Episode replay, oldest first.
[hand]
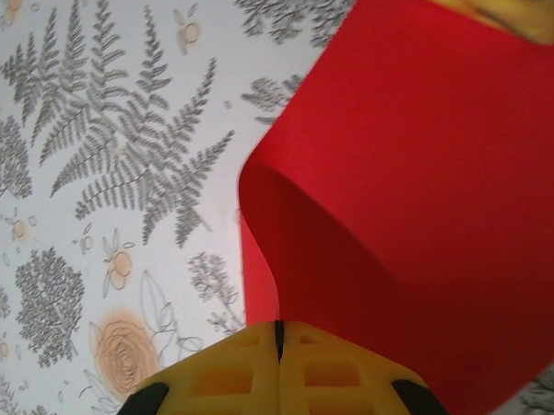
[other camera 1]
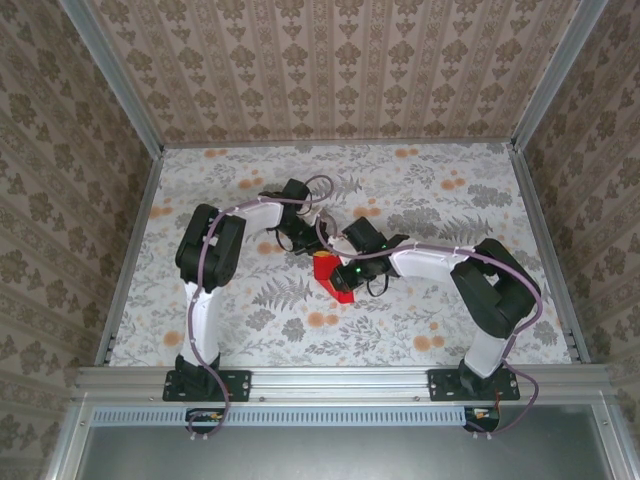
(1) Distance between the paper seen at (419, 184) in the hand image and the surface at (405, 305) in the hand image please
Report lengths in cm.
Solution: 3.3 cm
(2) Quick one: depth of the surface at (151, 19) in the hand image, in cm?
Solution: 14.4 cm
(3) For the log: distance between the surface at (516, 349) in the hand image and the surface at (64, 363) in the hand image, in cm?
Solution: 19.3 cm
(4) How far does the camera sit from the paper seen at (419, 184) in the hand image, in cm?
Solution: 9.3 cm
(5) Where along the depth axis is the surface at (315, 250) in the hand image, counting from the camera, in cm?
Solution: 10.8 cm
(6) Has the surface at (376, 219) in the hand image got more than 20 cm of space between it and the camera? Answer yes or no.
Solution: No
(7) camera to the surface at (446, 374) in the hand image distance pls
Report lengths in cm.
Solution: 9.5 cm
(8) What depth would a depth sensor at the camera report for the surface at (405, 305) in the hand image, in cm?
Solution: 9.7 cm
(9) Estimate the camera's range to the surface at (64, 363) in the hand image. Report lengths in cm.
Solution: 17.8 cm
